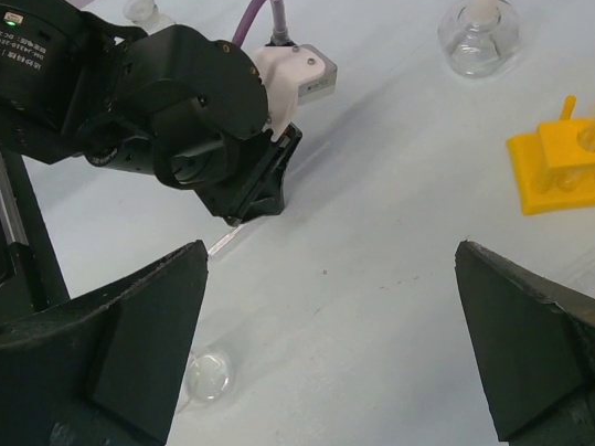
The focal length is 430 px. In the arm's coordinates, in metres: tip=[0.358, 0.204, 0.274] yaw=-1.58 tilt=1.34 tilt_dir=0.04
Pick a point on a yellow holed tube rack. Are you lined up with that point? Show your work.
Yellow holed tube rack: pixel (583, 182)
Going straight down, the gripper lands at: (393, 344)
Error right in the image ≈ 0.177 m
Error up in the image ≈ 0.128 m
Image right, in the arm's axes = (cos(yaw), sin(yaw)) = (cos(-1.58), sin(-1.58)) = (-0.009, -1.000)
Image up, in the arm's axes = (-sin(yaw), cos(yaw)) = (1.000, -0.009)
Move = error right × image right + error up × image up = 0.177 × (-0.009, -1.000) + 0.128 × (1.000, -0.009) = (0.126, -0.178) m
New position = tip + move = (0.358, 0.204) + (0.126, -0.178) = (0.484, 0.026) m
Length of the move = √(0.126² + (-0.178)²) = 0.218 m
Lined up (within 0.02 m)? 0.218 ≥ 0.02, so no
